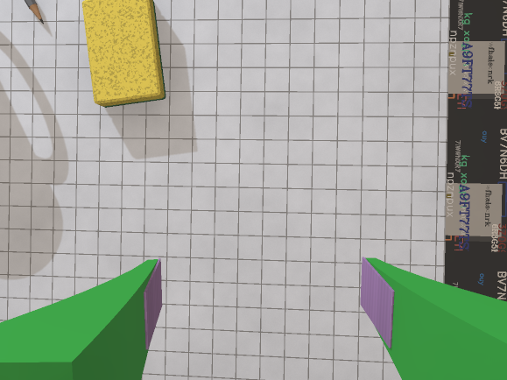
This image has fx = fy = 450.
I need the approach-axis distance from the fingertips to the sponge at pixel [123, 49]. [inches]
11.3 in
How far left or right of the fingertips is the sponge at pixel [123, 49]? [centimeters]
left 10.3 cm
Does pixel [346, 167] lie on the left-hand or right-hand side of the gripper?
right
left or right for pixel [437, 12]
right
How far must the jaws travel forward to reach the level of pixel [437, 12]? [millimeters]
296 mm
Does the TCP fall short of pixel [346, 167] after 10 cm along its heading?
yes
